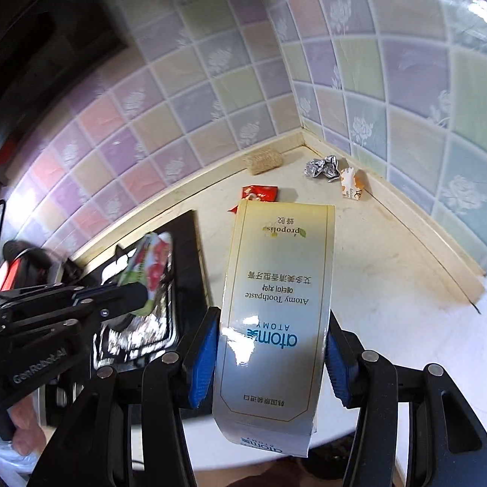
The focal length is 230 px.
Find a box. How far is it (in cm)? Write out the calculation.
Position in the image: (278, 281)
Edges: (220, 319), (326, 332)
Apparent span = sqrt((326 - 220)^2 + (332 - 319)^2) = 107 px
Physical span: about 4.5 cm
Depth = focal length * physical span / apparent span = 230 * 4.5 / 107 = 9.7 cm
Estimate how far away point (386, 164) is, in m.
0.29
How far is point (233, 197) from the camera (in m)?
0.42
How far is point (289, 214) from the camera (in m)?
0.10
